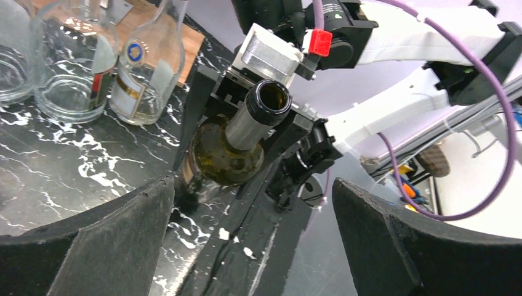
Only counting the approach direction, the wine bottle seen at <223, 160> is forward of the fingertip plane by 66 millimeters.
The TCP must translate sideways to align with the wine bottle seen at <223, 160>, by 27 millimeters to the left.
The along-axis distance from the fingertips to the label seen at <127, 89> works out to 245 millimeters.
